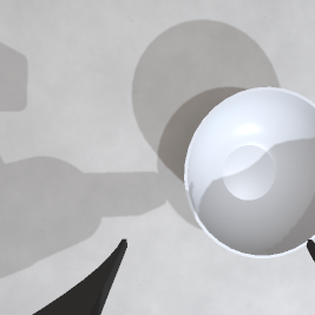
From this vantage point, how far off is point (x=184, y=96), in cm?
28.1 cm.
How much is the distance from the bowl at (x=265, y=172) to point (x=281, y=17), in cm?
18.7 cm.
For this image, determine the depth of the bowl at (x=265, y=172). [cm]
27.1 cm.
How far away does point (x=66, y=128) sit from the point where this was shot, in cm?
28.5 cm.
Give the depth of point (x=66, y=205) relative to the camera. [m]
0.283 m.
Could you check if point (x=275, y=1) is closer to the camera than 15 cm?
Nope.
